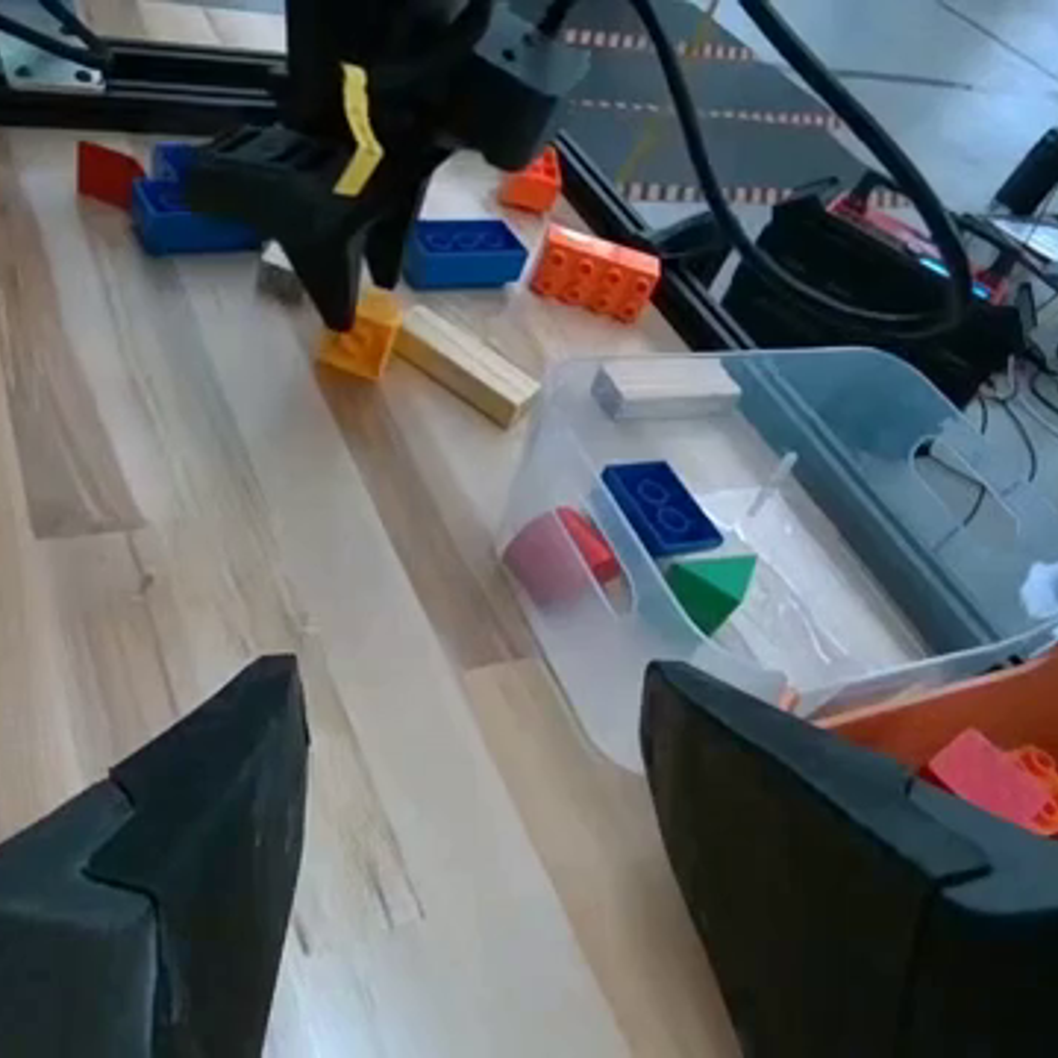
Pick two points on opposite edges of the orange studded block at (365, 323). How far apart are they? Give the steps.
Actual span ~ 4.0 cm
Opposite edges: (347, 372), (378, 289)
Span in pixels = sqrt((378 - 347)**2 + (372 - 289)**2) = 89 px
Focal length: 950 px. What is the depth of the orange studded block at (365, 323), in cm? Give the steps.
Distance = focal length * actual span / span in pixels = 950 * 4.0 / 89 = 42.7 cm
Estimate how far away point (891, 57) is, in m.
3.898
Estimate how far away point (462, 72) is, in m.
0.336
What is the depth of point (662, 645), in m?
0.293
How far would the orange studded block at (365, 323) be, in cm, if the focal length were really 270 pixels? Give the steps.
Distance = focal length * actual span / span in pixels = 270 * 4.0 / 89 = 12.1 cm
